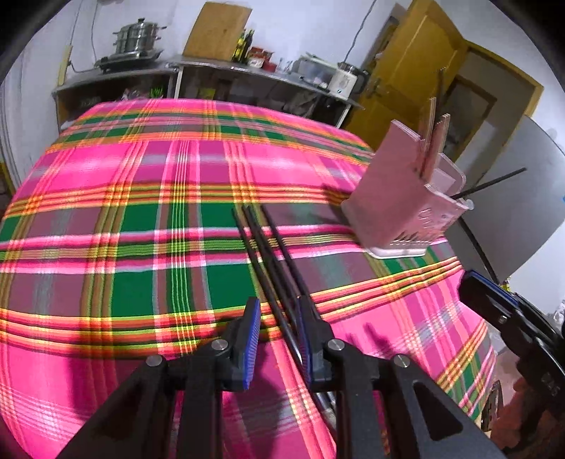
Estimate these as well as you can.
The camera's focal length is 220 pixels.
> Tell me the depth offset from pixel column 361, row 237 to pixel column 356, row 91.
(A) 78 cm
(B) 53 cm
(A) 78 cm
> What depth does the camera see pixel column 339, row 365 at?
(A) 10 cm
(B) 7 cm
(B) 7 cm
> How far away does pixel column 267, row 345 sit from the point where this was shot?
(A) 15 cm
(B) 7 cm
(A) 15 cm
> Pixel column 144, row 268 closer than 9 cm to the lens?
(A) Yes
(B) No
(B) No
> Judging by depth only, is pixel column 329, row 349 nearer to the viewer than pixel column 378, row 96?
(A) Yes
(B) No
(A) Yes
